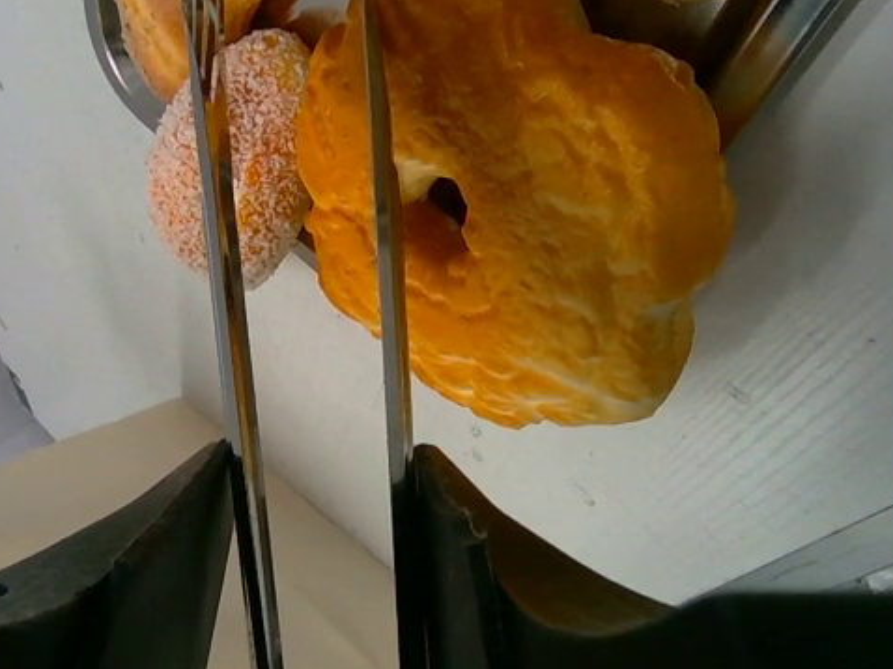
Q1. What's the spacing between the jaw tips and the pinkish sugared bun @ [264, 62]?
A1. The fingertips are 151 millimetres from the pinkish sugared bun @ [264, 62].

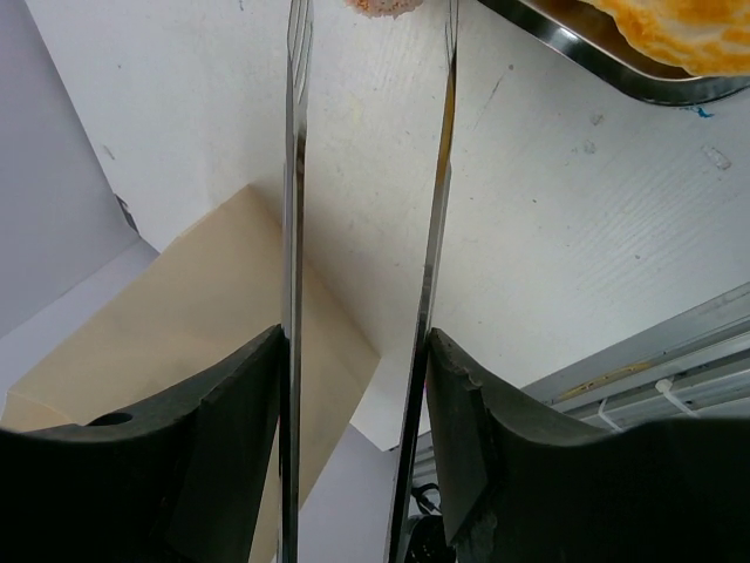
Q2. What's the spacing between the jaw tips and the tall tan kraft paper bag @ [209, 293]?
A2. The fingertips are 256 millimetres from the tall tan kraft paper bag @ [209, 293].

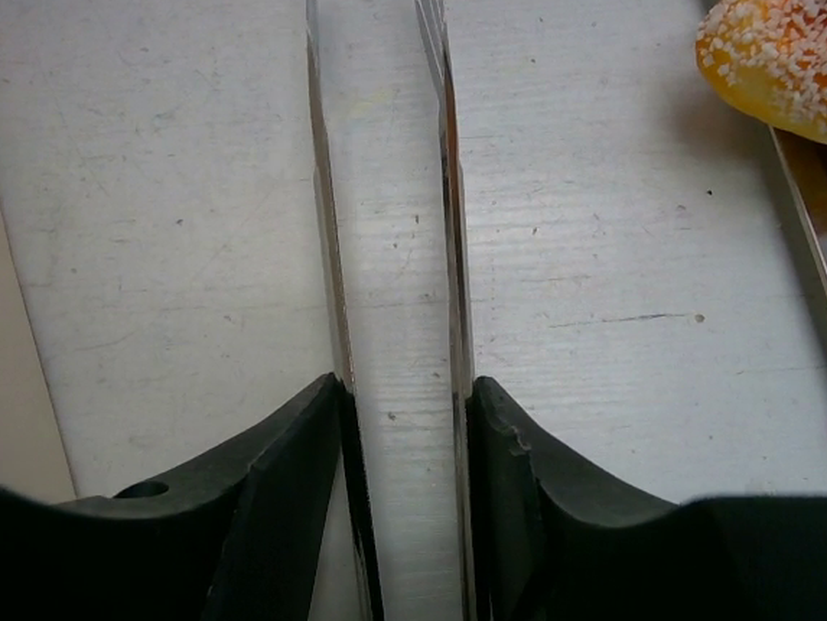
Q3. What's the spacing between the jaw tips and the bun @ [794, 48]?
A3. The fingertips are 128 millimetres from the bun @ [794, 48].

